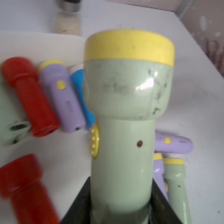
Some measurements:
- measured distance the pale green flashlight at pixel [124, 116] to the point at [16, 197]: 16.9 cm
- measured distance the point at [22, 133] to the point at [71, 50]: 15.3 cm
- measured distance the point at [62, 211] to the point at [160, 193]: 17.0 cm
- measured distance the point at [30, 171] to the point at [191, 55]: 61.9 cm
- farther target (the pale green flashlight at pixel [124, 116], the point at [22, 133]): the point at [22, 133]
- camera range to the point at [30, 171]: 16.3 cm
